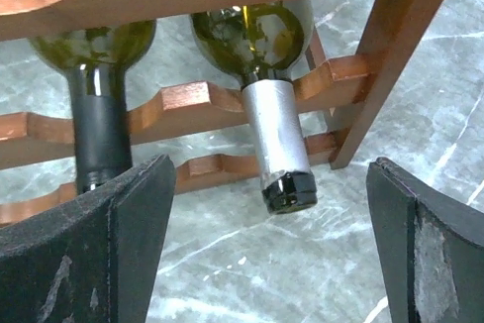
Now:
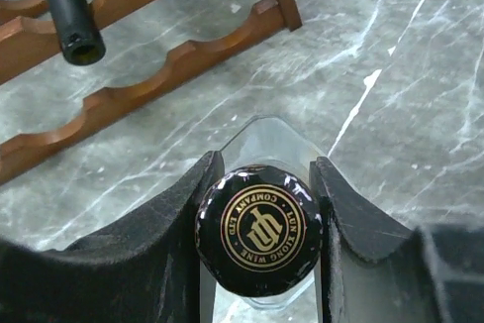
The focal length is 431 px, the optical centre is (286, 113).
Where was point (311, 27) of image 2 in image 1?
[356, 172]
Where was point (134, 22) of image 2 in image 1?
[146, 80]
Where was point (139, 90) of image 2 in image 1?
hidden
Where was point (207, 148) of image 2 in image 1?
[200, 291]
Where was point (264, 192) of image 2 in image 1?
moved
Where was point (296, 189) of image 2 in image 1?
moved
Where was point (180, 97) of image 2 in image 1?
[181, 208]
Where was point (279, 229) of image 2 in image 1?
out of view
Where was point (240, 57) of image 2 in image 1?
hidden
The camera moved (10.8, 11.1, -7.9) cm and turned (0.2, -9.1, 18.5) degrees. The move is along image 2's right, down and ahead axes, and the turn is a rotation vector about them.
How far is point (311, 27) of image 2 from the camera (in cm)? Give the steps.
In image 1: (356, 172)
Lens distortion: small
Corrected for the turn = (356, 172) rotated by (-0.2, 9.1, -18.5) degrees = (444, 138)
Disparity in x = 444 - 311 = 133 px
Pixels from centre = 444 - 286 = 158 px
Depth = (focal length * move right - pixels from centre * move ahead) / disparity = (431 * 10.8 - 158 * (-7.9)) / 133 = (4654.8 - (-1248.2)) / 133 = 5903 / 133 = 44.4 cm
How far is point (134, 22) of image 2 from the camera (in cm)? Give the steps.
In image 1: (146, 80)
Lens distortion: small
Corrected for the turn = (146, 80) rotated by (-0.2, 9.1, -18.5) degrees = (215, 116)
Disparity in y = 116 - 22 = 94 px
Pixels from centre = 116 - 113 = 3 px
Depth = (focal length * move down - pixels from centre * move ahead) / disparity = (431 * 11.1 - 3 * (-7.9)) / 94 = (4784.1 - (-23.7)) / 94 = 4807.8 / 94 = 51.1 cm
